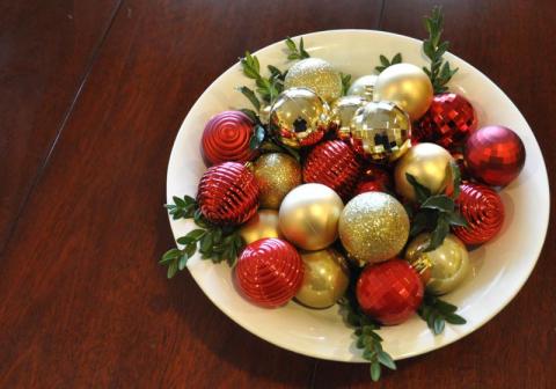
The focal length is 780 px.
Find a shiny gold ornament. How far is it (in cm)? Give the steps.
Position in the image: (373, 227)
Endpoints: (350, 254), (397, 200)
Size in the image = √((397 - 350)² + (254 - 200)²) = 72 px
Actual size ≈ 5.8 cm
Depth = focal length × actual size / size in the image = 780 × 5.8 / 72 = 62.8 cm
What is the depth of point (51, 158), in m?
0.824
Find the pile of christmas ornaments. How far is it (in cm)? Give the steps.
Position in the image: (355, 188)
Endpoints: (202, 208), (524, 162)
Size in the image = √((524 - 202)² + (208 - 162)²) = 325 px
Actual size ≈ 28.0 cm
Depth = focal length × actual size / size in the image = 780 × 28.0 / 325 = 67.2 cm
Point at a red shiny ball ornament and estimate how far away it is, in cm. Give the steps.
Position in the image: (269, 272)
Endpoints: (254, 302), (285, 241)
Size in the image = √((285 - 254)² + (302 - 241)²) = 68 px
Actual size ≈ 5.7 cm
Depth = focal length × actual size / size in the image = 780 × 5.7 / 68 = 65.4 cm
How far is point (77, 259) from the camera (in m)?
0.761
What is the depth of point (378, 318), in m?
0.654
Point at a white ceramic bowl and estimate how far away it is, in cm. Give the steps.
Position in the image: (487, 259)
Endpoints: (170, 173), (542, 239)
Size in the image = √((542 - 170)² + (239 - 173)²) = 378 px
Actual size ≈ 33.3 cm
Depth = focal length × actual size / size in the image = 780 × 33.3 / 378 = 68.7 cm
